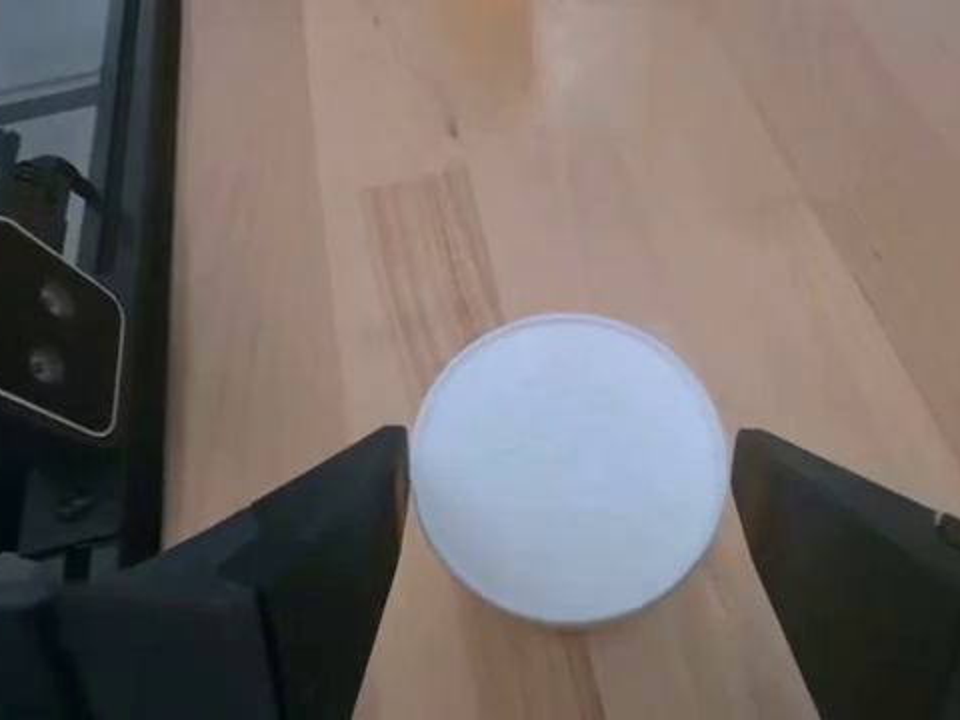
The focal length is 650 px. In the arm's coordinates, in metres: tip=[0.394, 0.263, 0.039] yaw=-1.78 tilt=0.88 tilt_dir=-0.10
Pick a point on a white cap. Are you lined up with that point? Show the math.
White cap: at (573, 483)
Where the gripper would land if lowered straight down: (579, 473)
Offset right in the picture: about 0.000 m
Offset up in the picture: about -0.003 m
Picture right, in the arm's axes = (cos(yaw), sin(yaw)) = (cos(-1.78), sin(-1.78)) = (-0.208, -0.978)
Picture up, in the arm's axes = (-sin(yaw), cos(yaw)) = (0.978, -0.208)
Move = offset right * picture right + offset up * picture up = 0.000 * (-0.208, -0.978) + (-0.003) * (0.978, -0.208) = (-0.003, 0.001) m
Target = tip + move = (0.394, 0.263) + (-0.003, 0.001) = (0.391, 0.264) m
Length of the move = sqrt((-0.003)^2 + 0.001^2) = 0.003 m
Lined up (within 0.02 m)? 0.003 < 0.02, so yes
